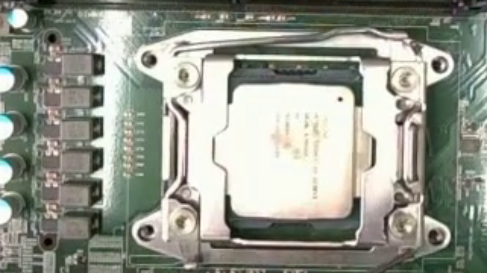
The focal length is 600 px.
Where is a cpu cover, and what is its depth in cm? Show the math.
Location: (196, 146)
Opposite edges: (163, 146), (426, 148)
Apparent size = √((426 - 163)² + (148 - 146)²) = 263 px
Physical size ≈ 8.3 cm
Distance from the camera = focal length · physical size / apparent size = 600 · 8.3 / 263 = 18.9 cm
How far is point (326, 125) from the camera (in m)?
0.188
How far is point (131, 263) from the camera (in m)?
0.195
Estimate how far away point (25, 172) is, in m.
0.194
